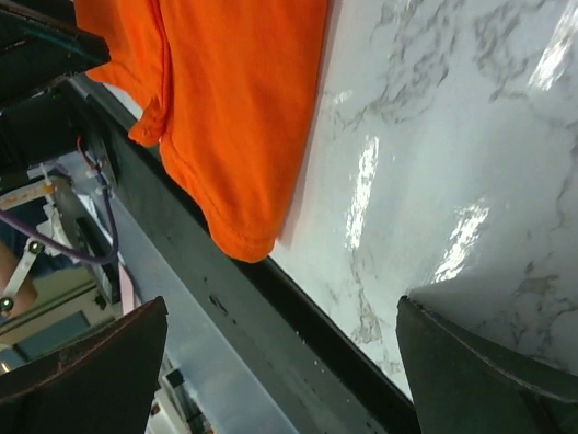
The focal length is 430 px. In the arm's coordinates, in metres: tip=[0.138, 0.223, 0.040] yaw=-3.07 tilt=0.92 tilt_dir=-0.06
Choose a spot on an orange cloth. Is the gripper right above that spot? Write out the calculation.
Orange cloth: pixel (218, 61)
Where the gripper would land: (354, 265)
Offset right in the image ≈ -0.066 m
Offset up in the image ≈ 0.061 m
Image right, in the arm's axes = (cos(yaw), sin(yaw)) = (cos(-3.07), sin(-3.07)) = (-0.997, -0.072)
Image up, in the arm's axes = (-sin(yaw), cos(yaw)) = (0.072, -0.997)
Move = offset right × image right + offset up × image up = -0.066 × (-0.997, -0.072) + 0.061 × (0.072, -0.997) = (0.070, -0.056) m
Target = tip + move = (0.138, 0.223) + (0.070, -0.056) = (0.208, 0.167) m
Distance to move = √(0.070² + (-0.056)²) = 0.090 m
Lined up (within 0.02 m)? 0.090 ≥ 0.02, so no
